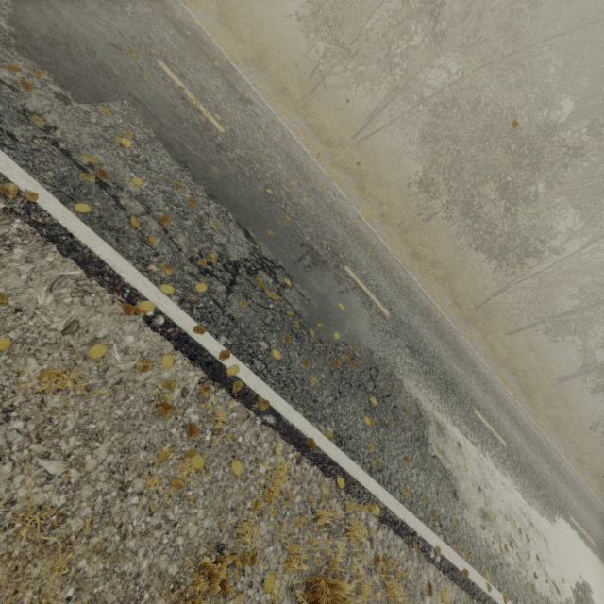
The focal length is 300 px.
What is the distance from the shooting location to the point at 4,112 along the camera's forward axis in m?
2.97

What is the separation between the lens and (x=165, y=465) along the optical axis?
2.63 metres

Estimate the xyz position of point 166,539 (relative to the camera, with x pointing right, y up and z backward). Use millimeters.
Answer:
(-1070, -1876, -2387)

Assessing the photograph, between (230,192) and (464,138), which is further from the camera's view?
(464,138)

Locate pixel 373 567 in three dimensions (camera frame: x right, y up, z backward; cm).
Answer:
(85, -316, -359)

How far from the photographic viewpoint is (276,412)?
354 centimetres

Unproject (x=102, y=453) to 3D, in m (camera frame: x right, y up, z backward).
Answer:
(-1.57, -1.19, -2.37)

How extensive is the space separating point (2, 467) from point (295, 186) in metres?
6.25

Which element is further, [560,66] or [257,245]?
[560,66]

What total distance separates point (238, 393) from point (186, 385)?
1.90 ft

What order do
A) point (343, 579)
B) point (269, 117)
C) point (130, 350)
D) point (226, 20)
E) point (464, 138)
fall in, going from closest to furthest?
point (130, 350) → point (343, 579) → point (269, 117) → point (226, 20) → point (464, 138)

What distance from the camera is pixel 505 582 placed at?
5.02 m

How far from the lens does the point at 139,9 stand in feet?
18.7

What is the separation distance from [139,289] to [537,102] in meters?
16.1

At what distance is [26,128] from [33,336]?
221cm

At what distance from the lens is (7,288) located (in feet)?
8.07

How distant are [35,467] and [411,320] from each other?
23.6ft

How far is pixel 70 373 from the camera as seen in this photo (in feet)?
8.13

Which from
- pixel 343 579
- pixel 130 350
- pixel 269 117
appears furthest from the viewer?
pixel 269 117

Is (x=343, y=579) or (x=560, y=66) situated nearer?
(x=343, y=579)

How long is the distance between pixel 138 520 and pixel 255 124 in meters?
7.33

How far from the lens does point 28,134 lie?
3.04 meters

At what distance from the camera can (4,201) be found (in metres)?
2.71
